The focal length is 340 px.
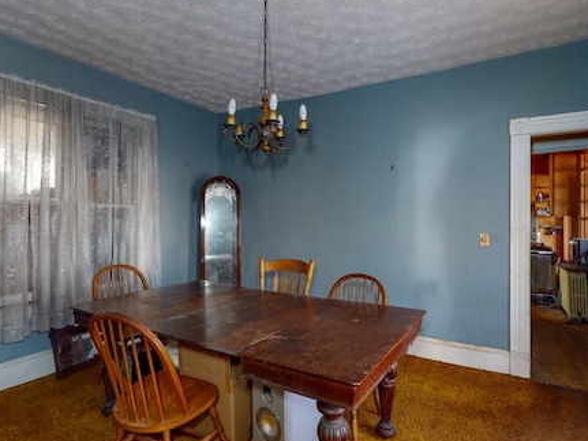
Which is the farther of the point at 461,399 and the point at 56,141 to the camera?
the point at 56,141

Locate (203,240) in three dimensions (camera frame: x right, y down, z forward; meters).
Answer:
(-1.02, 0.23, 3.89)

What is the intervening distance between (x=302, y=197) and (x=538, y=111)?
7.39ft

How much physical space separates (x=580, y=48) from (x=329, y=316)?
2.76 meters

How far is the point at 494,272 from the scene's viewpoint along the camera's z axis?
2.82 meters

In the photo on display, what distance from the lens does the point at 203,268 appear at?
12.7 ft

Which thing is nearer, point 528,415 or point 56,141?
point 528,415

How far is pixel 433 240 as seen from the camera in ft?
10.1

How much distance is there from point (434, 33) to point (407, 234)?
1.66 m

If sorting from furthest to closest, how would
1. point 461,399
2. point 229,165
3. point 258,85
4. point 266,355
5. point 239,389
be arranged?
1. point 229,165
2. point 258,85
3. point 461,399
4. point 239,389
5. point 266,355

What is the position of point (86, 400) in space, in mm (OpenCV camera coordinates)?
(-1449, 1261, 2441)

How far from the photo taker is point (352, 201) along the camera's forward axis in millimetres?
3479

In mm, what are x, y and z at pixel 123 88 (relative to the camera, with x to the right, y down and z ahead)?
(-1639, -1276, 3306)

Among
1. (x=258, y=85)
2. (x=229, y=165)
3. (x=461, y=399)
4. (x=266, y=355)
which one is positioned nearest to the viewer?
(x=266, y=355)

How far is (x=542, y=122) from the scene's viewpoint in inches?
104

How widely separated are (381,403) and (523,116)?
8.02 ft

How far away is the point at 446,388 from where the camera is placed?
253cm

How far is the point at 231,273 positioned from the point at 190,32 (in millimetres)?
2557

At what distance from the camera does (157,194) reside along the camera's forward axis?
11.7 ft

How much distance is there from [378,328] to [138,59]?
2.82m

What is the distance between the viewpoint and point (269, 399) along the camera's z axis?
160 centimetres

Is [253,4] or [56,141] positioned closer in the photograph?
[253,4]

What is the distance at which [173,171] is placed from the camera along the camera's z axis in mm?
3849
